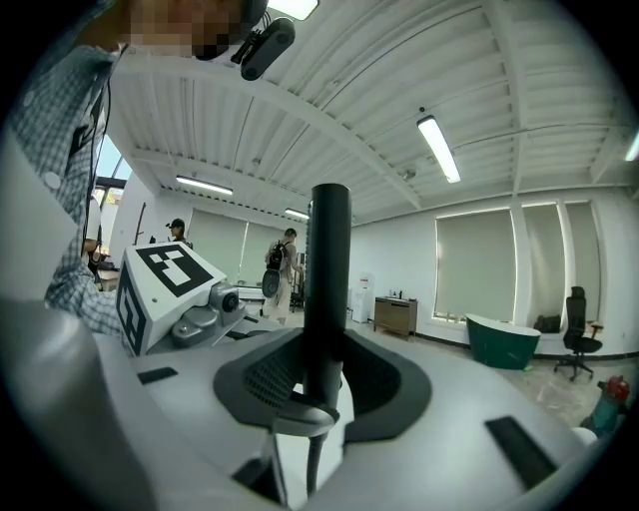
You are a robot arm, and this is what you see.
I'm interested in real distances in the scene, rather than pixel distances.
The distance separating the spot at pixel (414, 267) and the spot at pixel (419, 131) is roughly 2.78 metres.
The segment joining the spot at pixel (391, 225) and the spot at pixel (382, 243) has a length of 0.54 metres.
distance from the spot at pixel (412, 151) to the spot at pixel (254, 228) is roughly 4.91 metres
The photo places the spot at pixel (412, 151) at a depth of 1.73 metres.
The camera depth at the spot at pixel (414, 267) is 3.16 metres.
